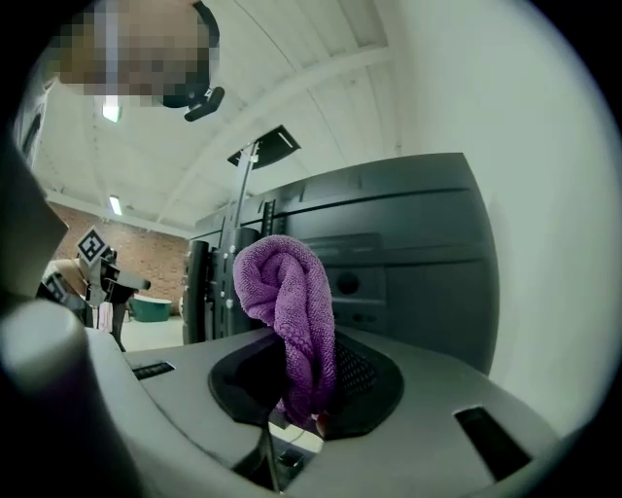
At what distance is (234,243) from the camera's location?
0.920 feet

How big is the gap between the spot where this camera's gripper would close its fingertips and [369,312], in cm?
11.4

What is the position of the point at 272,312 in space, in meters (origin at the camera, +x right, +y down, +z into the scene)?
(-0.026, 0.042, 0.092)

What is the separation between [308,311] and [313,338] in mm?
18

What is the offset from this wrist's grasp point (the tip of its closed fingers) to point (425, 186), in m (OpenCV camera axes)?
(0.242, -0.184, 0.137)

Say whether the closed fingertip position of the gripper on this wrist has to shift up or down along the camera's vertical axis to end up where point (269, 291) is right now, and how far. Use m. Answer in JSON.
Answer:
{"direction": "up", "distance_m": 0.025}

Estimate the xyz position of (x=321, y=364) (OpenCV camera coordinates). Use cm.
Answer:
(0.6, 7.2, 7.8)

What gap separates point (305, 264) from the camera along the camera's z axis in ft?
0.318

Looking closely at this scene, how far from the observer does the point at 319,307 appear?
0.294 feet

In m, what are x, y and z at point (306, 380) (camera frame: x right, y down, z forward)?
(-0.003, 0.081, 0.073)

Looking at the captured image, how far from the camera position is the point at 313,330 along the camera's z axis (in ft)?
0.279

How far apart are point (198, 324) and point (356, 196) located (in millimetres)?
475

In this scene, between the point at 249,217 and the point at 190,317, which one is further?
the point at 249,217

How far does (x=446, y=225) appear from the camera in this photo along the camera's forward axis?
0.205 metres

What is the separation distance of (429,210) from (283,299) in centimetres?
29.7

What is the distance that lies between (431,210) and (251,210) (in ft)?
1.619

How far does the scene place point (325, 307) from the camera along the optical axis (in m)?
0.090

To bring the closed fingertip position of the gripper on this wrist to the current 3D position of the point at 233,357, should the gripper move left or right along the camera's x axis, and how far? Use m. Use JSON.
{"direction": "left", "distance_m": 0.029}

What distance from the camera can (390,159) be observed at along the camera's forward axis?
0.991 ft

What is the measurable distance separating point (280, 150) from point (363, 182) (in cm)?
30.9

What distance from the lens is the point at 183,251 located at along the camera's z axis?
431.1cm

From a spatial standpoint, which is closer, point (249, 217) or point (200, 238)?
point (249, 217)

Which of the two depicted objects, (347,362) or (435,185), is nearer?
(347,362)

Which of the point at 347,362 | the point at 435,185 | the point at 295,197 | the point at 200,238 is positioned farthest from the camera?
the point at 200,238

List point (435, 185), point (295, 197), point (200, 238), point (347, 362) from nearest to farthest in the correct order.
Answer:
point (347, 362), point (435, 185), point (295, 197), point (200, 238)

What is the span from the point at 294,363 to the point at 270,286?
5.1cm

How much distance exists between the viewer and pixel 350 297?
0.196 meters
